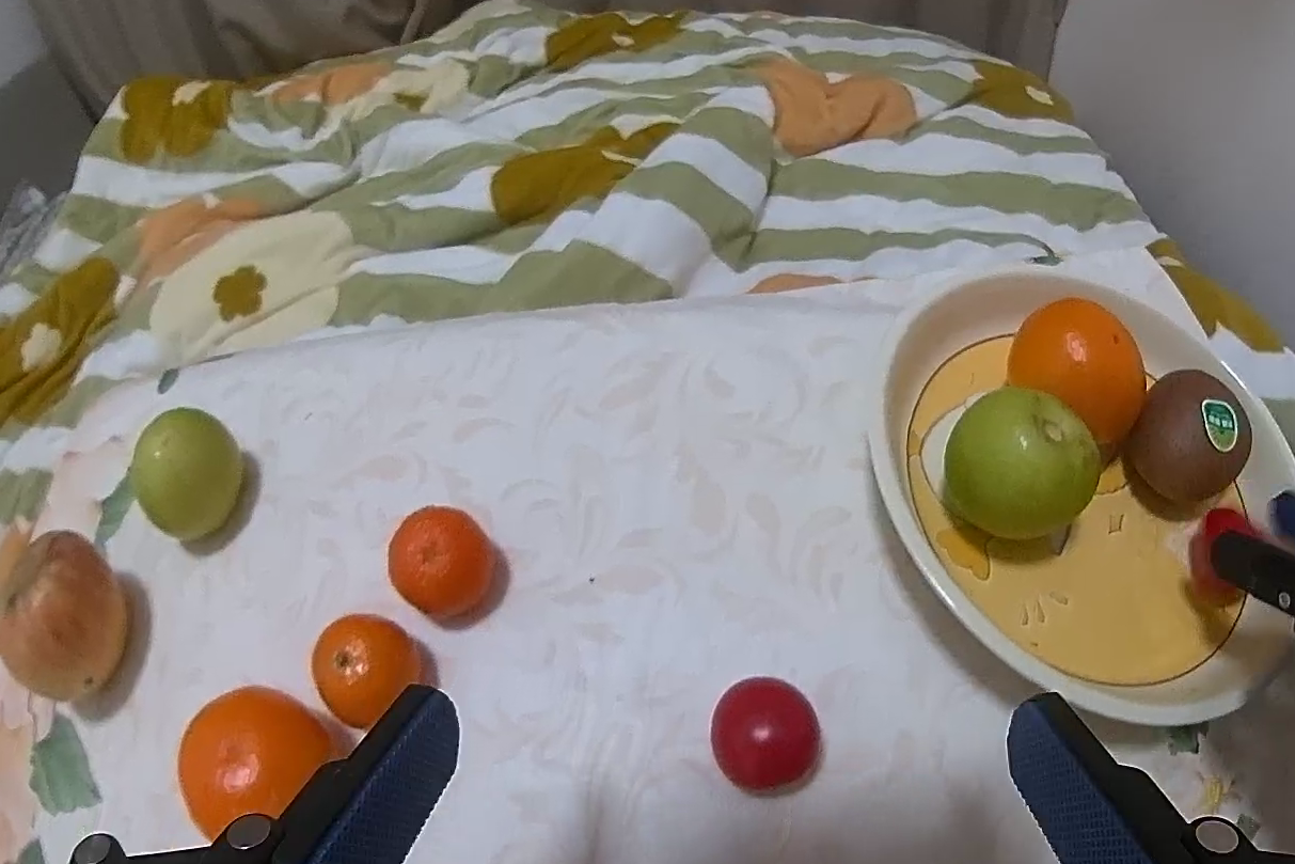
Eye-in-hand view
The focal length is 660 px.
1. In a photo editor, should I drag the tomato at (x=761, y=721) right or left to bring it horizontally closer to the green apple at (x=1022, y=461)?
right
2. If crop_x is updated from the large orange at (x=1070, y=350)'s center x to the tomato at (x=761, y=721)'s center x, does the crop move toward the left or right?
left
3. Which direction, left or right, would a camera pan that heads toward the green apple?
right
